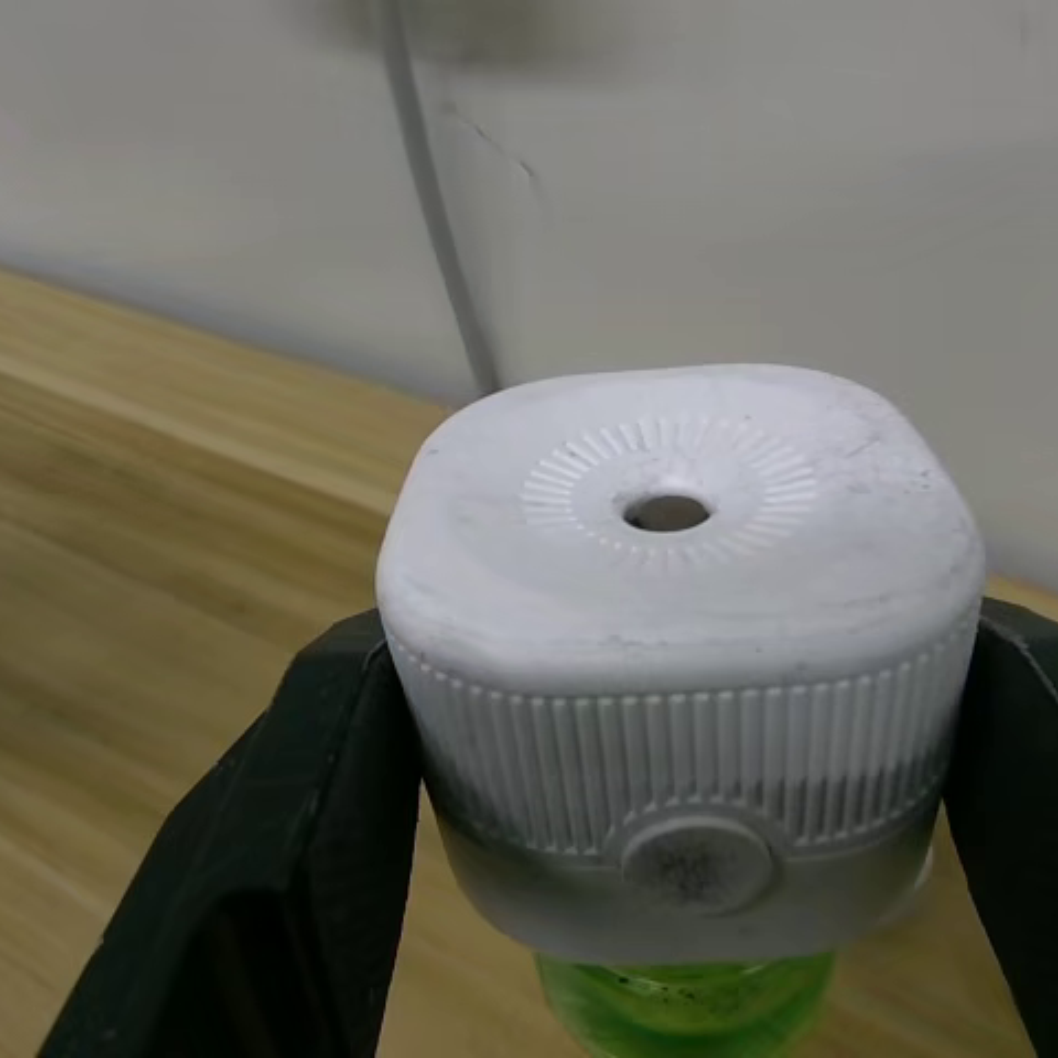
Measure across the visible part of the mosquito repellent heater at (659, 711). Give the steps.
Actual size ≈ 4.9 cm
Edge pixels: (411, 711), (957, 711)
Apparent size = 957 - 411 = 546 px
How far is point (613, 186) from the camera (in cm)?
22.7
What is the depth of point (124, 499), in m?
0.291
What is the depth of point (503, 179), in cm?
24.3
